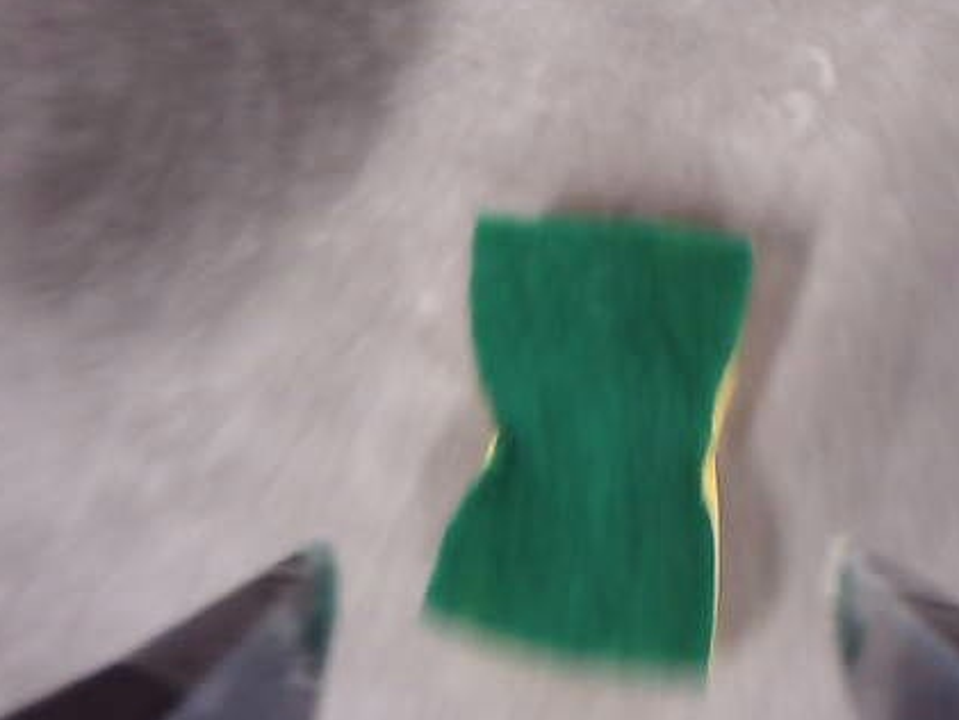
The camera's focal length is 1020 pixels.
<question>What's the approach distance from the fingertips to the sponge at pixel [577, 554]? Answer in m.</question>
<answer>0.10 meters</answer>
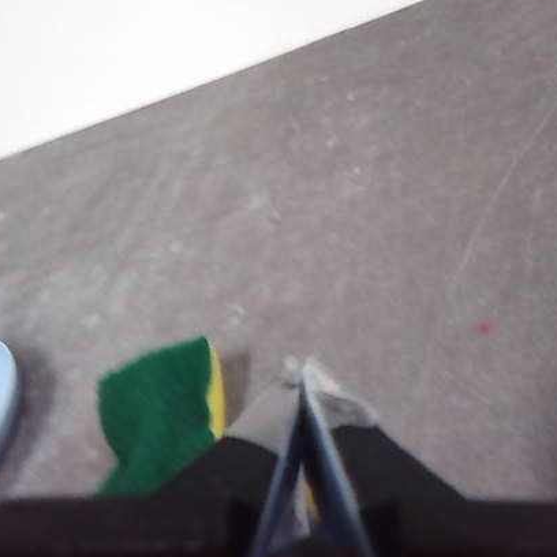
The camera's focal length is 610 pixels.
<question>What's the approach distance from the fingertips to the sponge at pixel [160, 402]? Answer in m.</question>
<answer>0.16 meters</answer>
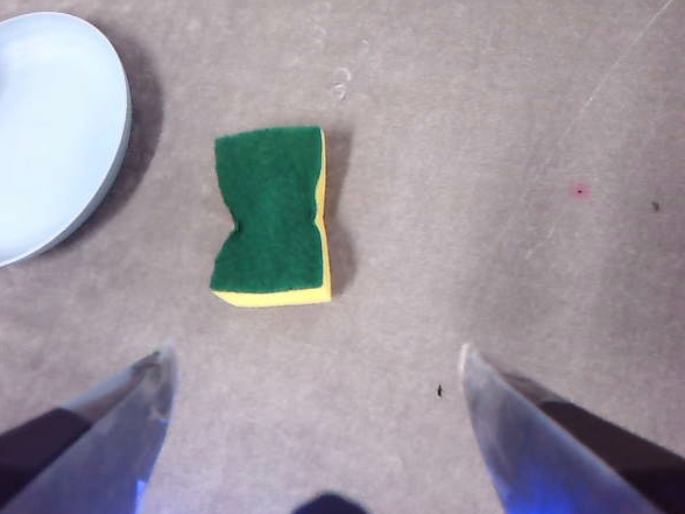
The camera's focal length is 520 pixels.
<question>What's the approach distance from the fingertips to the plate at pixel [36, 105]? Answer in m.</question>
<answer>0.31 meters</answer>
